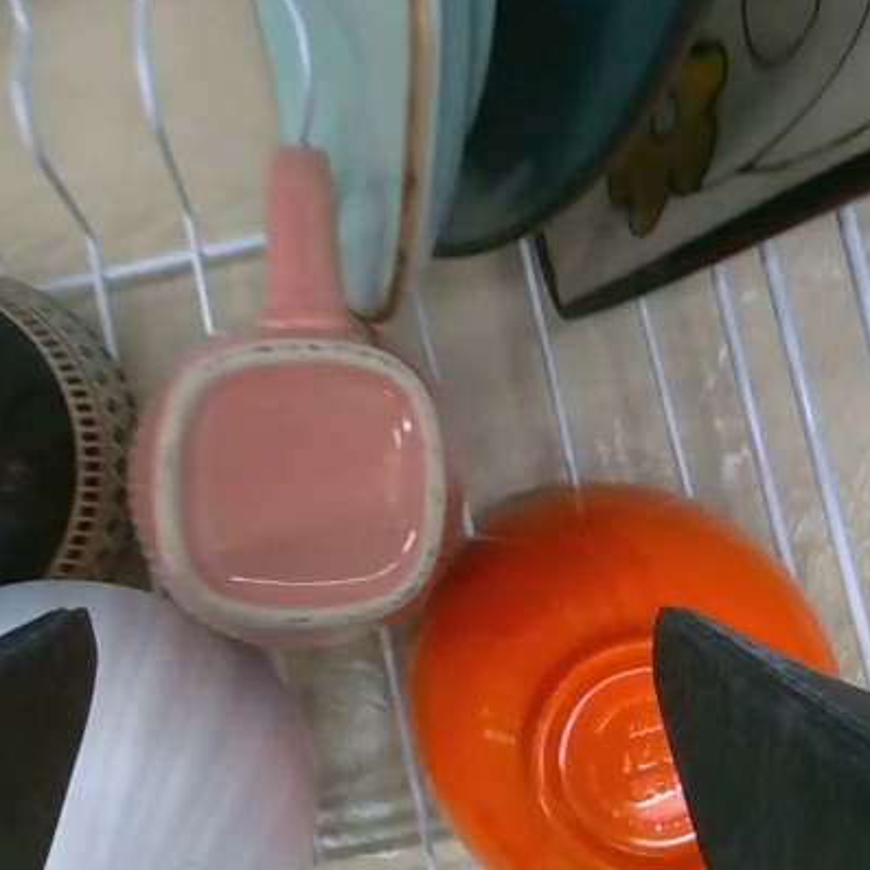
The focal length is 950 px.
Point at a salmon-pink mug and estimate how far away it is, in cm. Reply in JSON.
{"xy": [299, 505], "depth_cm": 16.1}
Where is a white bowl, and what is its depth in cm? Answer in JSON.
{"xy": [189, 807], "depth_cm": 19.5}
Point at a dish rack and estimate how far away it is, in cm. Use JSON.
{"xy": [678, 391], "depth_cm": 28.5}
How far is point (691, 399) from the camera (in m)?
0.284
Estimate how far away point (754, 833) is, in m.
0.107
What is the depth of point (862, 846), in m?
0.084
